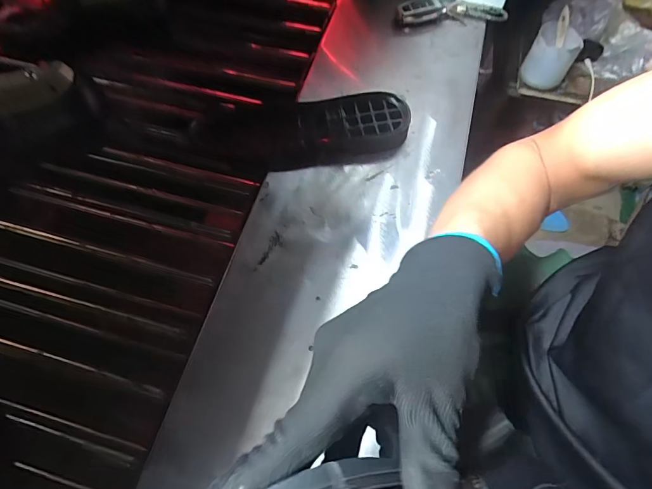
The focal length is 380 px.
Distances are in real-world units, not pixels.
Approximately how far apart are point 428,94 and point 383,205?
192 millimetres

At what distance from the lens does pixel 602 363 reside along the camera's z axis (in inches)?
11.45

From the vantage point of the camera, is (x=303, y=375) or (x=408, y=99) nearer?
(x=303, y=375)

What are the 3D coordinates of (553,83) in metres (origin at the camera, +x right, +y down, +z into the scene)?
(0.490, -0.347, 0.815)

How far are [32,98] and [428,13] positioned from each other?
0.56 metres

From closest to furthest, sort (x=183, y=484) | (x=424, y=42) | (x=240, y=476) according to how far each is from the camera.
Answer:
(x=240, y=476), (x=183, y=484), (x=424, y=42)

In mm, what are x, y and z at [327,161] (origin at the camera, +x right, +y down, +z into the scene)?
(1, -107, 484)

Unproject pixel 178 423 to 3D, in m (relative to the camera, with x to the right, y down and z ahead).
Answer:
(-0.138, 0.167, 0.354)

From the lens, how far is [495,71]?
93.3 cm

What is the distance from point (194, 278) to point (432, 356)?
0.34 m

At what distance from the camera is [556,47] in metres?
0.78

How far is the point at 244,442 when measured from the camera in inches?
13.77

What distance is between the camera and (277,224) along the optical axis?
1.426 ft

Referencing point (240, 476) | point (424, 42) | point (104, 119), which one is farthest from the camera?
point (424, 42)

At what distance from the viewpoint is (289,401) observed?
1.193 feet

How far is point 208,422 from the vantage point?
1.167 ft

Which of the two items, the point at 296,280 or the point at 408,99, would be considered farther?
the point at 408,99

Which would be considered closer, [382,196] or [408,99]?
[382,196]

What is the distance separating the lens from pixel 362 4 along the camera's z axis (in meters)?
0.63

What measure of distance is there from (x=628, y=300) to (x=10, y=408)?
0.57 metres

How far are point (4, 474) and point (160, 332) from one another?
0.612 ft

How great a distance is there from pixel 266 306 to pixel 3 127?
0.41m

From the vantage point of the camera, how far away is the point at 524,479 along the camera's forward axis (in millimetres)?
213
